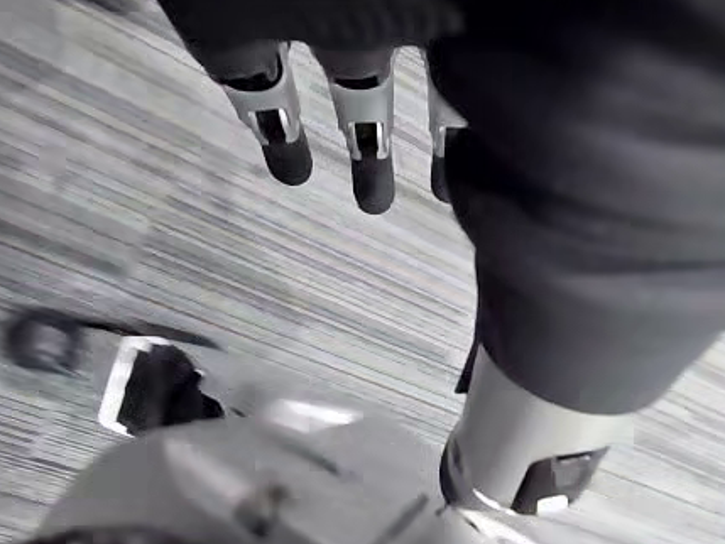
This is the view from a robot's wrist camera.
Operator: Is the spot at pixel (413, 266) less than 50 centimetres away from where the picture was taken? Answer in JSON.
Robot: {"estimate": false}
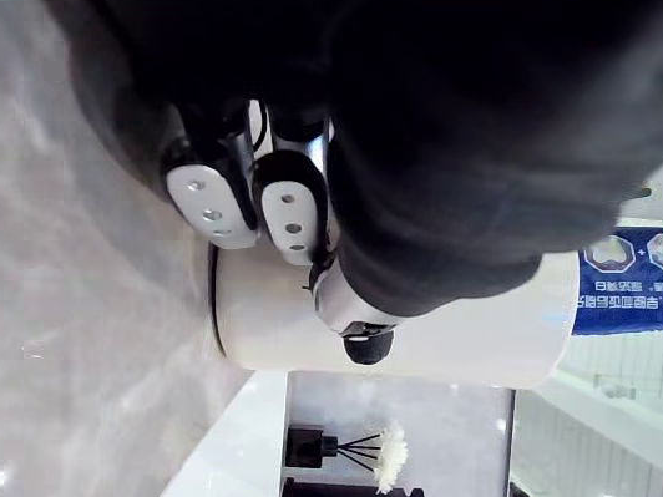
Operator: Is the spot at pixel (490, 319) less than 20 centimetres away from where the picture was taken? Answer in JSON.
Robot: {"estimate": true}
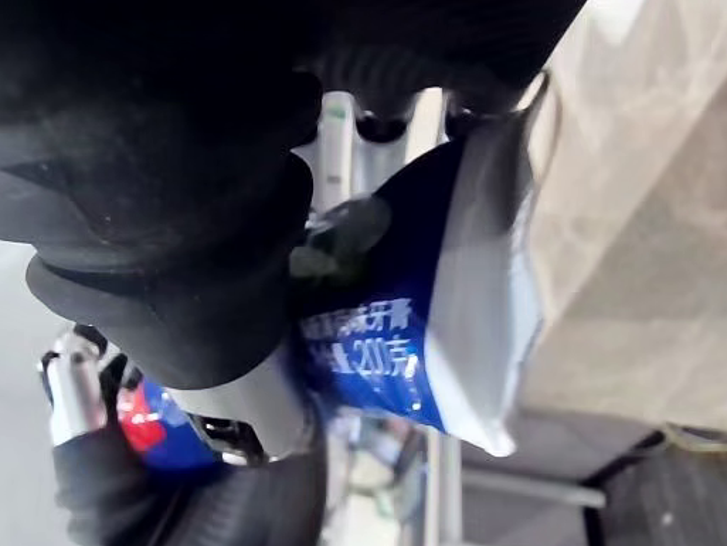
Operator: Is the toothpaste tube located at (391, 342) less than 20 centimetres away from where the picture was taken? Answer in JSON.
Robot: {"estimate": true}
